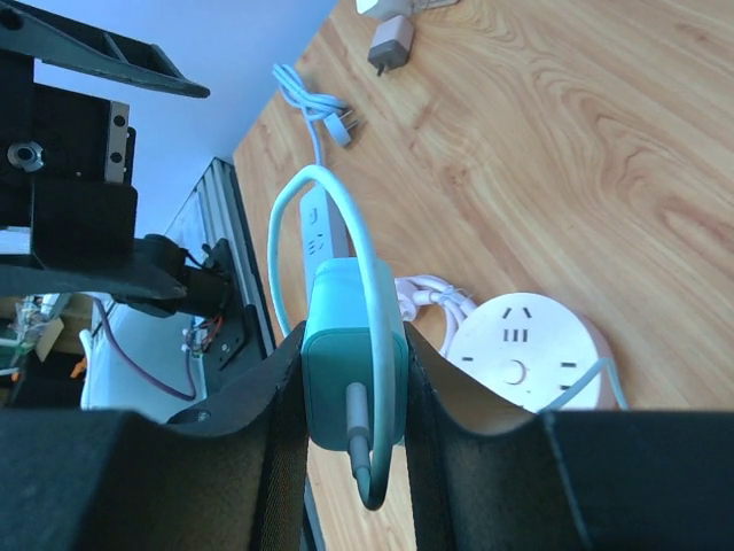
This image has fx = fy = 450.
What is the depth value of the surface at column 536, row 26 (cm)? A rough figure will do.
36 centimeters

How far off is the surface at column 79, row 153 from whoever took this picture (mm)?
239 millimeters

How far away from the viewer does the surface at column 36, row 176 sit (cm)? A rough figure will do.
23 centimeters

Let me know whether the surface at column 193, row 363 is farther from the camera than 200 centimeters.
nope

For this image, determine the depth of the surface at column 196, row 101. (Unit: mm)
720 millimeters

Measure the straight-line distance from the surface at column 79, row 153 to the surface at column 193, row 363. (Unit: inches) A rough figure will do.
17 inches

